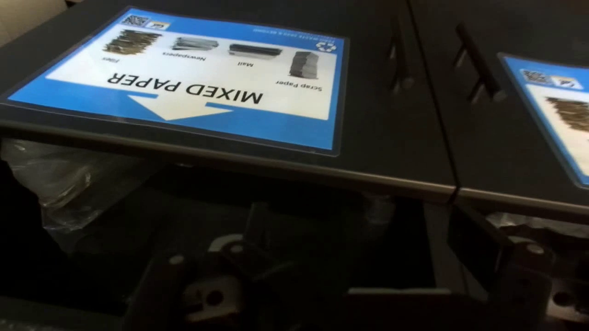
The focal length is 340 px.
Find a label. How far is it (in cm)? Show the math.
Position in the image: (236, 79)
Edges: (67, 54), (338, 96)
Apparent size = √((338 - 67)² + (96 - 54)²) = 274 px
Actual size ≈ 28.7 cm
Depth = focal length · actual size / apparent size = 340 · 28.7 / 274 = 35.6 cm
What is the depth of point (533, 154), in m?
0.30
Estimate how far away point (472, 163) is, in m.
0.29
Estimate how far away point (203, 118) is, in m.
0.30
